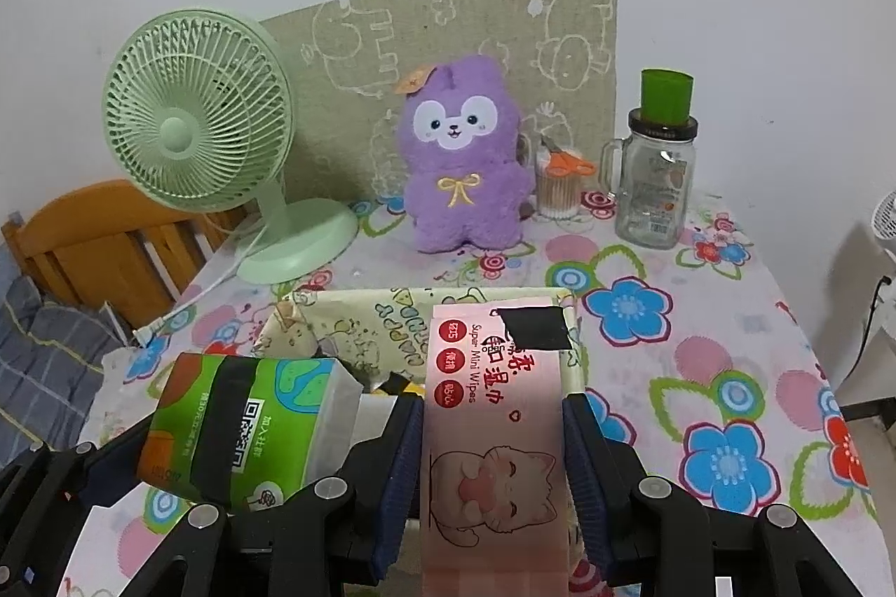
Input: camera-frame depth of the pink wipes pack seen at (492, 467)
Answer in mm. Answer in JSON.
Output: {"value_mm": 110}
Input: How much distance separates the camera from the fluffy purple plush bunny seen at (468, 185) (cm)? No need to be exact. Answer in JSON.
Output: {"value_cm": 43}
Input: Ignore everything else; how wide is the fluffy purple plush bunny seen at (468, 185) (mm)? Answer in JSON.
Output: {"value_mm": 117}
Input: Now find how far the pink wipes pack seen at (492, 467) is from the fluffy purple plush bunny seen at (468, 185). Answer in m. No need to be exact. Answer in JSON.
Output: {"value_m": 0.36}
